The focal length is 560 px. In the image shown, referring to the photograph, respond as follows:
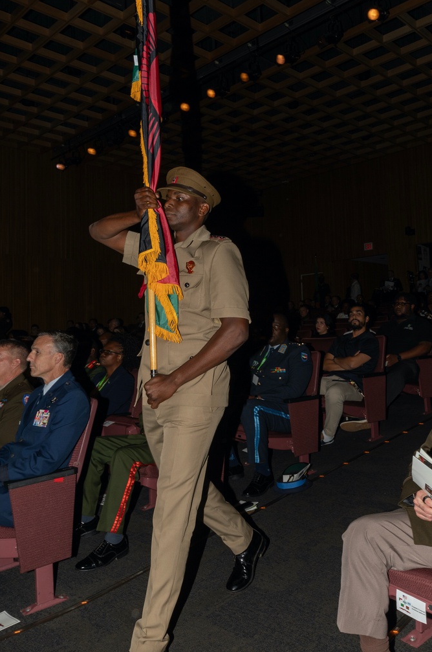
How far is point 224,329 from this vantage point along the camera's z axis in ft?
6.08

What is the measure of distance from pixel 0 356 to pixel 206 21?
770 centimetres

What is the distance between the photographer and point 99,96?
10.7 meters

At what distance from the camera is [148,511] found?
11.1 ft

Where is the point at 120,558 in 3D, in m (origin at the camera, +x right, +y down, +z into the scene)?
(-0.46, 1.12, 2.72)

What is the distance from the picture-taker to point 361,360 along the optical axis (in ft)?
15.4

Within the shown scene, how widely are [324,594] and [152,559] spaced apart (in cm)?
87

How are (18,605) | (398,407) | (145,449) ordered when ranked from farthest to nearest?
1. (398,407)
2. (145,449)
3. (18,605)

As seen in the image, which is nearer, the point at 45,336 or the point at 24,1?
the point at 45,336

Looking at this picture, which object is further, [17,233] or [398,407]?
[17,233]

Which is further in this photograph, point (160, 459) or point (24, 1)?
point (24, 1)

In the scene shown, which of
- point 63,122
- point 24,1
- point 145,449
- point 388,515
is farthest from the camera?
point 63,122

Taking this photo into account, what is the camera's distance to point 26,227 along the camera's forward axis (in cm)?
1360

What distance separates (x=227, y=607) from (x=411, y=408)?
12.5 feet

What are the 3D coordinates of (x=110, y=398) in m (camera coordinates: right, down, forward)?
(-0.80, 0.55, 4.25)

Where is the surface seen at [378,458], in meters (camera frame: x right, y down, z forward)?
(1.16, 0.94, 4.02)

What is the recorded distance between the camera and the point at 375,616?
5.28 ft

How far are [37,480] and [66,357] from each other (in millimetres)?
643

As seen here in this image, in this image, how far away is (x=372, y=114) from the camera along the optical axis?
1231 centimetres

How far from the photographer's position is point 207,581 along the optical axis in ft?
8.04

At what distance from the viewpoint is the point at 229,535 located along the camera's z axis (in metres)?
2.33

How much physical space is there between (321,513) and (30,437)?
1.62 meters

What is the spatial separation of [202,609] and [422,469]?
1133mm
